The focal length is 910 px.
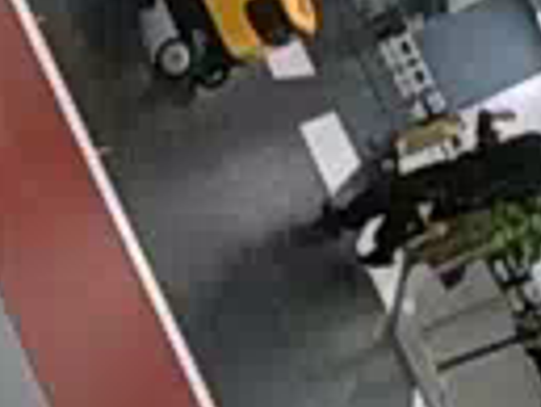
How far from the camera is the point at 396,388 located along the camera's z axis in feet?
19.659

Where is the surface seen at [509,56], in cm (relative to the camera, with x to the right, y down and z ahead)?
(379.8, -238.8, 1488.2)

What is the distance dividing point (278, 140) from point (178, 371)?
3093 millimetres

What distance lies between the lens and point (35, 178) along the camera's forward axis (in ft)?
8.799

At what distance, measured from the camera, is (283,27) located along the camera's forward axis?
4.031m

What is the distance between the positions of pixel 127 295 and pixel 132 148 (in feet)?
2.500

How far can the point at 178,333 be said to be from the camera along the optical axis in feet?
10.478

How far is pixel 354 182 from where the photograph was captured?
801.4cm

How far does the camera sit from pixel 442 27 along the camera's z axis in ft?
48.856

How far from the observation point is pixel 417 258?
341.91 inches

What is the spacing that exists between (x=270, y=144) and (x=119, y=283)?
9.708 feet

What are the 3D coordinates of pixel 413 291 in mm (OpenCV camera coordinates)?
(1142, 703, 7732)

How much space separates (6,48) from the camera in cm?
284.7

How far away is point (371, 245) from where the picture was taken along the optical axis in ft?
24.066

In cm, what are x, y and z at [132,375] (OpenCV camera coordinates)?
(-42.0, 50.8, 275.4)
